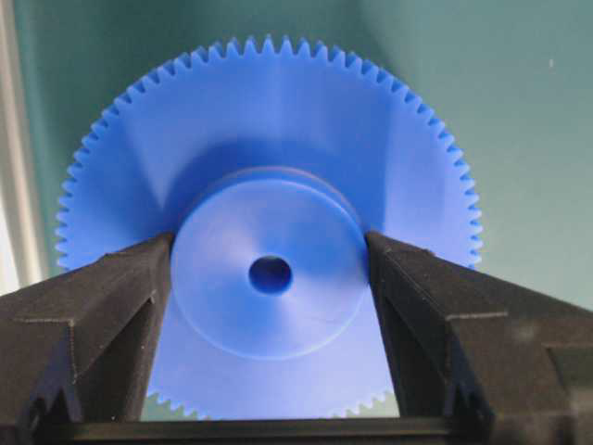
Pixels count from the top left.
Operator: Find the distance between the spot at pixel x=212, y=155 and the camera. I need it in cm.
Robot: roughly 15.9 cm
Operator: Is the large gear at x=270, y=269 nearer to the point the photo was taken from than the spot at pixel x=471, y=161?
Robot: yes
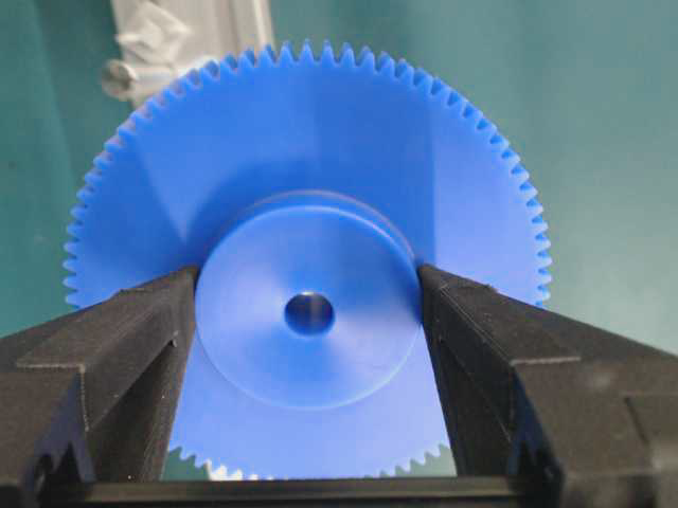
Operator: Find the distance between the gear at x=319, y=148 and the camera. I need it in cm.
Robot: roughly 15.9 cm
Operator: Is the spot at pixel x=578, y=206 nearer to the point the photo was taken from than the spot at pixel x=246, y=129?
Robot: no
